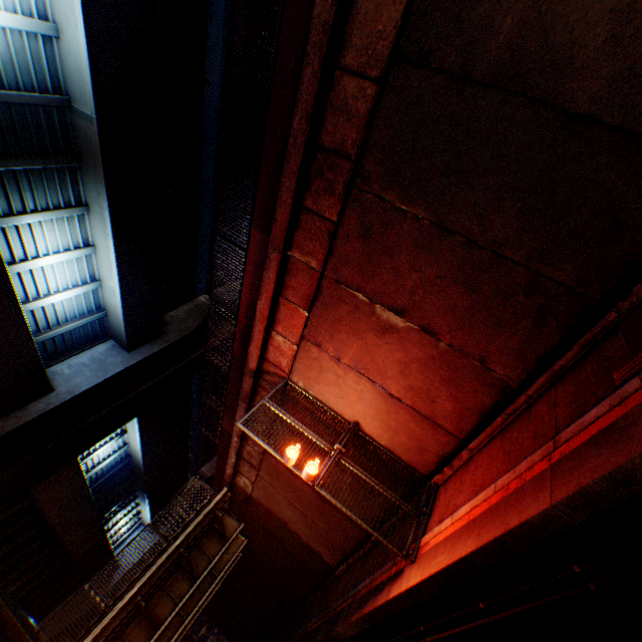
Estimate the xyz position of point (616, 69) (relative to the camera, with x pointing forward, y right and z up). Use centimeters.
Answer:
(389, 358, 305)

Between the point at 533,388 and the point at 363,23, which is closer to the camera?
the point at 363,23

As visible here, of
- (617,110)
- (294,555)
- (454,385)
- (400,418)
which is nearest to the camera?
(617,110)

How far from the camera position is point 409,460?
8484 mm

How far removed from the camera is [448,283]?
6.01 m

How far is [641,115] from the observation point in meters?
3.94

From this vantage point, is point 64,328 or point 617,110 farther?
point 64,328

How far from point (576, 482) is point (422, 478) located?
5246 mm

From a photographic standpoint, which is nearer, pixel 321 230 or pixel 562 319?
pixel 562 319

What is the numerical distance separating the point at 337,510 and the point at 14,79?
54.8ft

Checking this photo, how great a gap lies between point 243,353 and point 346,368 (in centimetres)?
400

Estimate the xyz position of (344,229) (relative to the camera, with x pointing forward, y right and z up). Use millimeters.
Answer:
(6648, 488, 1901)

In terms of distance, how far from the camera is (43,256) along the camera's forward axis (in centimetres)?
1212

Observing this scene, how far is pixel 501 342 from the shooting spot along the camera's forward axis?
5.96 metres

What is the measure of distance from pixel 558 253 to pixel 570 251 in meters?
0.15

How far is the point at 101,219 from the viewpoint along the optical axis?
1226cm

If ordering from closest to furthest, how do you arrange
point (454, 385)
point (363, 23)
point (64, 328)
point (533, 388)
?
point (363, 23)
point (533, 388)
point (454, 385)
point (64, 328)

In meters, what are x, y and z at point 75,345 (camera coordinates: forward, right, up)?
(15.35, -11.73, -1.18)

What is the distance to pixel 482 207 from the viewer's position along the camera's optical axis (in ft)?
17.1

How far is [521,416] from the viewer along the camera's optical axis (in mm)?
5973

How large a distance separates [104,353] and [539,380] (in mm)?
17722

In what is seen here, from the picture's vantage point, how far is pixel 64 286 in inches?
532

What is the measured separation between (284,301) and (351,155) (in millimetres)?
3837
